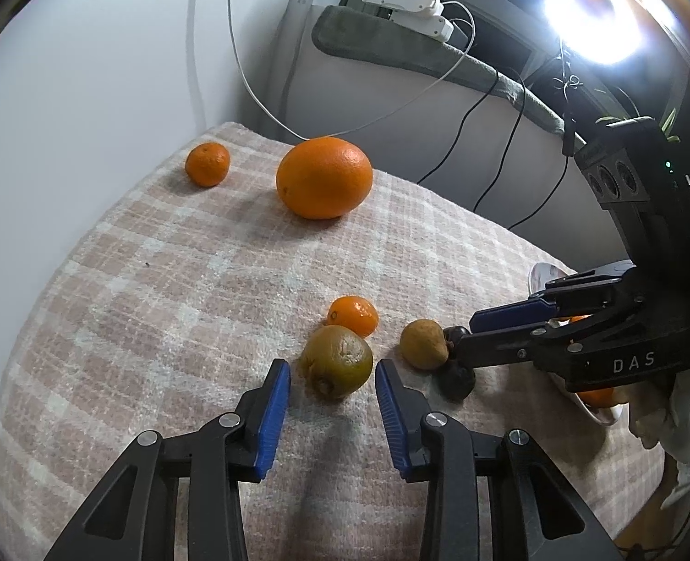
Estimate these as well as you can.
Query: How big is the depth gap between the spot at pixel (x=449, y=368) and the kiwi seen at (x=337, y=365)? Roughly is fine.
Result: 0.04 metres
Query: Depth estimate for the spot at pixel (x=174, y=241), please. Roughly is fine.
Result: 0.16 metres
Query: For this image, determine the depth of the spot at pixel (x=326, y=275). Roughly is fine.
Result: 0.18 metres
Query: Is the spot at pixel (x=173, y=380) nearer to the point the photo was taken from than the spot at pixel (x=207, y=178)? Answer yes or no.
Result: yes
Query: What is the distance between the spot at pixel (x=347, y=251) and the kiwi seen at (x=337, y=365), measured point to point? Roughly is fine.
Result: 0.10 metres
